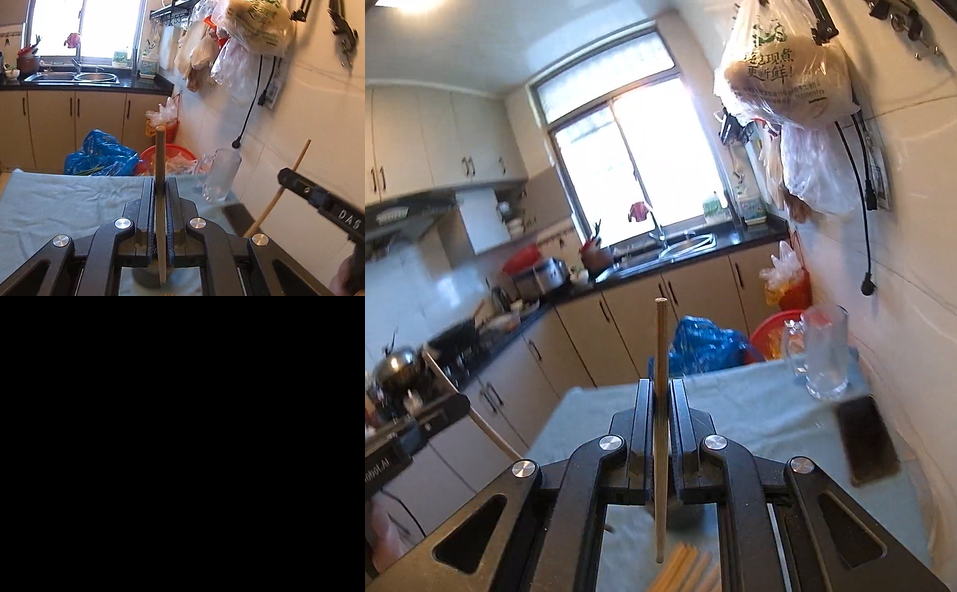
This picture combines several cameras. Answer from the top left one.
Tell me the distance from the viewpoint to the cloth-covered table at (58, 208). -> 418 millimetres
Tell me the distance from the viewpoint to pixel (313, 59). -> 465 millimetres
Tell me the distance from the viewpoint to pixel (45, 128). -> 1216 millimetres
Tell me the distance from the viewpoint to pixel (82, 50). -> 1564 millimetres
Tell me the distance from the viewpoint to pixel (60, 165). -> 1401 millimetres
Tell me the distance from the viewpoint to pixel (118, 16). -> 1542 millimetres
